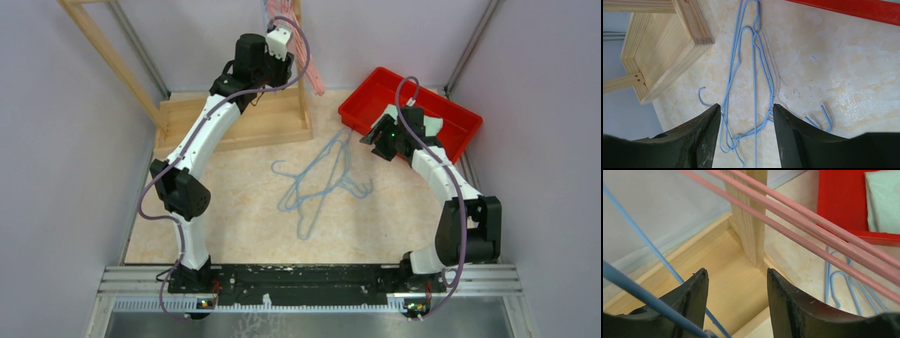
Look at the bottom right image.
In this image, the depth of pixel (766, 245) is roughly 47.4 centimetres.
In this image, the depth of the printed cloth @ (898, 197) is roughly 46.5 centimetres.
In this image, the depth of pixel (689, 200) is roughly 44.9 centimetres.
In this image, the depth of pixel (886, 207) is roughly 45.6 centimetres.
In this image, the depth of pixel (776, 319) is roughly 11.2 centimetres.
In this image, the depth of pixel (877, 182) is roughly 47.8 centimetres.
